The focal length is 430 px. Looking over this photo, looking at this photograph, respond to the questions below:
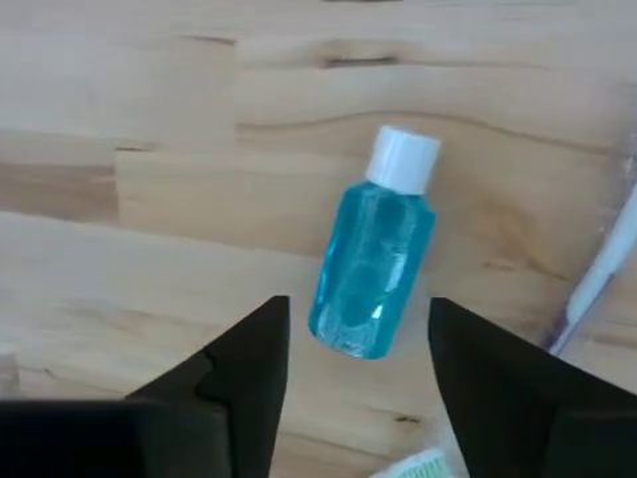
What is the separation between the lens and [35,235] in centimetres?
22.9

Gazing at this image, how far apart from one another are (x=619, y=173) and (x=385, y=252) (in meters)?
0.085

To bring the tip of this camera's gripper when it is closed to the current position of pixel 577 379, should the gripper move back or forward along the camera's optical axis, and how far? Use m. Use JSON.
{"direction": "back", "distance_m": 0.044}

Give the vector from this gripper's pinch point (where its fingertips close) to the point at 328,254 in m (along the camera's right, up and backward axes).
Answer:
(-0.007, 0.013, -0.061)

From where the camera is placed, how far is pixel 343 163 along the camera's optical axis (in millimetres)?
173

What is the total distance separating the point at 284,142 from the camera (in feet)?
0.582

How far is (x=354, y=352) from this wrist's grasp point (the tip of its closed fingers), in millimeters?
70

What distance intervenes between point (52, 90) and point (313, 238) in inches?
5.59

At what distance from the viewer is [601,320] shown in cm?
16.2

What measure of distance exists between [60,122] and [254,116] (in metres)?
0.101

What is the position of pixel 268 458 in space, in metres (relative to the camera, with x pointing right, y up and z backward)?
(-0.010, -0.043, -0.084)

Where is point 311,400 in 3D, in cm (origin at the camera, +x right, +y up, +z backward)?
(-0.4, -7.8, -20.9)

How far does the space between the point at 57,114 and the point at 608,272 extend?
24.5 cm

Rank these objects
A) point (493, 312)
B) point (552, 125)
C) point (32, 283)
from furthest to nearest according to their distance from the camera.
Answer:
point (32, 283) → point (493, 312) → point (552, 125)

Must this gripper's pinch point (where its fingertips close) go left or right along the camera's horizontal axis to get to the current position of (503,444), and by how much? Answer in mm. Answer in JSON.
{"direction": "right", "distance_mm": 20}

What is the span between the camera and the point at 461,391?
86mm

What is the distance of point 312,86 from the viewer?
168 millimetres

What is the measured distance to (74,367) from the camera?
0.248m

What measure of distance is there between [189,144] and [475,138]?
11.9 centimetres

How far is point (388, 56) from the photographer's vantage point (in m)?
0.158

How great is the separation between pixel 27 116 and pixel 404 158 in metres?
0.184

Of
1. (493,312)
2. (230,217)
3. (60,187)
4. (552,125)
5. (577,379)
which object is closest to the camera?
(577,379)

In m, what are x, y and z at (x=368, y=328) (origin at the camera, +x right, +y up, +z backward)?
(0.020, -0.035, -0.169)

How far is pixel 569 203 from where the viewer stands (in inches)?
6.09

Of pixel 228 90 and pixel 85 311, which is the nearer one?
pixel 228 90

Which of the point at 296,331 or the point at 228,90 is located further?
the point at 296,331
